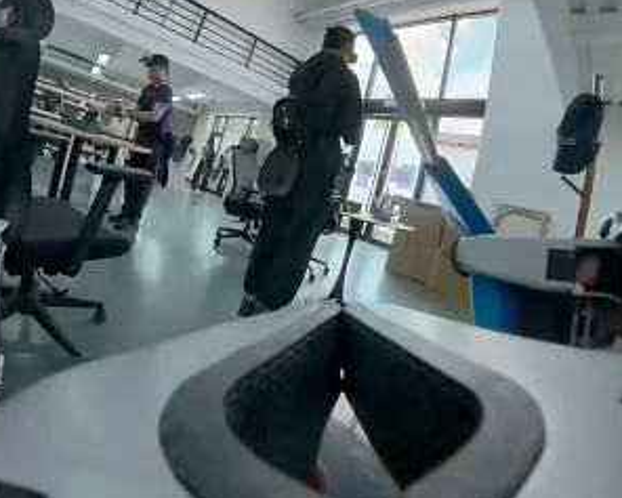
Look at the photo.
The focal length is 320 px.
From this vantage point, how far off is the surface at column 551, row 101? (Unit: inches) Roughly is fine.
It's 120 in away.
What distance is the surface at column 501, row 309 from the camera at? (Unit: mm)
The surface at column 501, row 309 sits about 196 mm away.
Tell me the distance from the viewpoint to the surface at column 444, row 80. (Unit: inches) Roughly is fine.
I'd estimate 174 in.
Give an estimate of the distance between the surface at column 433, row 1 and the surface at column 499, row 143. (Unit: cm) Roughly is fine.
Roughly 292 cm in a straight line.
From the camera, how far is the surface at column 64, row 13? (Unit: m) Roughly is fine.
I'd say 3.29 m.
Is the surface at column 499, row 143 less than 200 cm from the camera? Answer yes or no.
no
